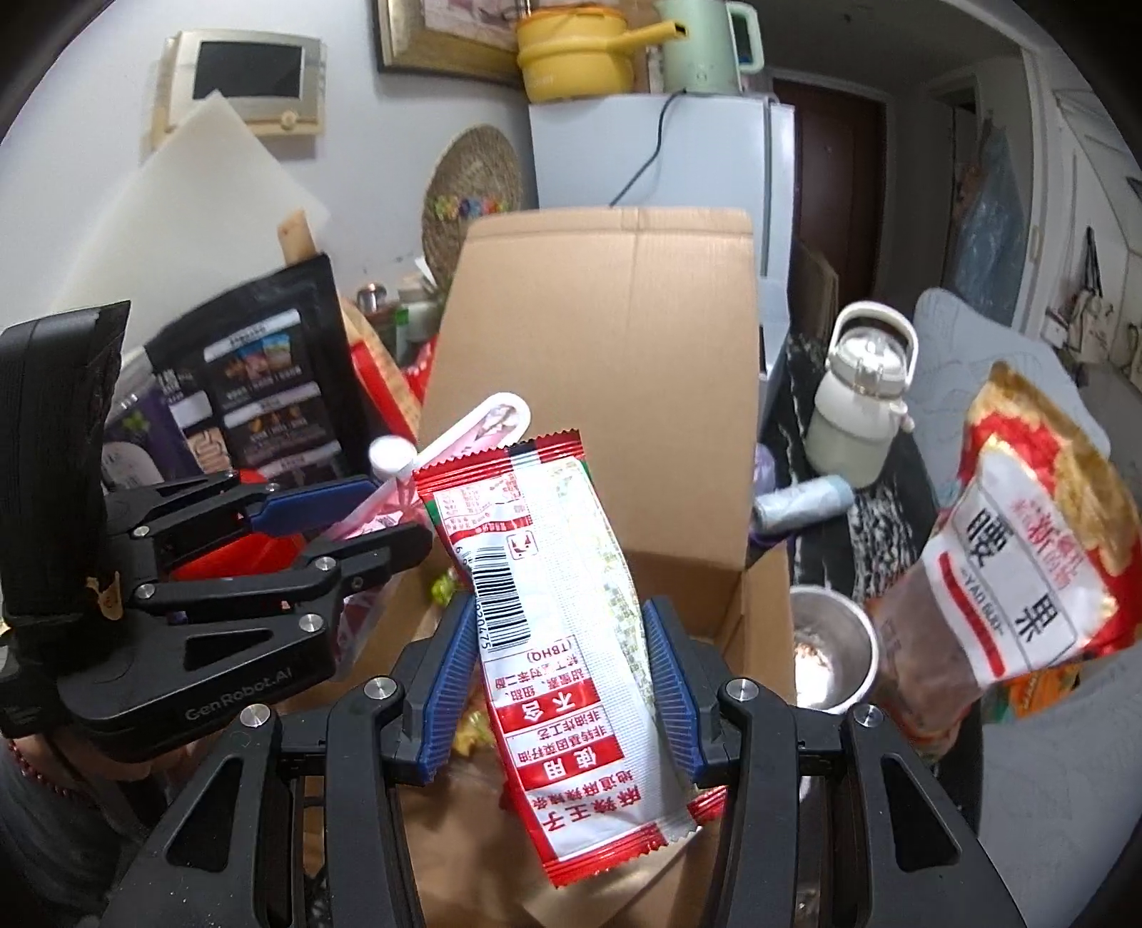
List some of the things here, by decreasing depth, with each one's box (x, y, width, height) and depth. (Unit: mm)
1. white refrigerator: [530, 94, 265, 281], 582 mm
2. woven round basket: [422, 125, 100, 167], 452 mm
3. white insulated water bottle: [805, 301, 113, 188], 344 mm
4. cardboard box: [354, 208, 440, 720], 273 mm
5. stainless steel cup: [790, 585, 89, 130], 257 mm
6. black food pouch: [146, 254, 223, 231], 253 mm

